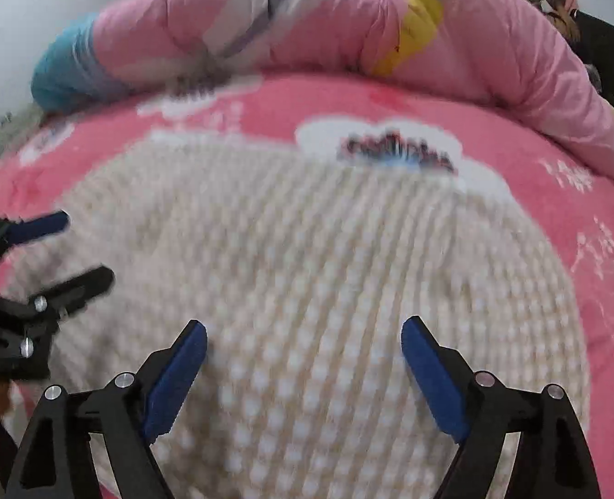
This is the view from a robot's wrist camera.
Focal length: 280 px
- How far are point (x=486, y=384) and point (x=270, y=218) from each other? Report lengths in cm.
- approx 13.5 centimetres
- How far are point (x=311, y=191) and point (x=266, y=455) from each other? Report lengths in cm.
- approx 14.6 centimetres
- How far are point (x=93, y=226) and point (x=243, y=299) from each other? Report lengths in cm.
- approx 15.3 centimetres
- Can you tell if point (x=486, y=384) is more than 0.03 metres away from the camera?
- yes
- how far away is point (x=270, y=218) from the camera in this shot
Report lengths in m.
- Around 0.161 metres.
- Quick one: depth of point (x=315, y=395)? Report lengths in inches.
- It's about 4.3 inches away.
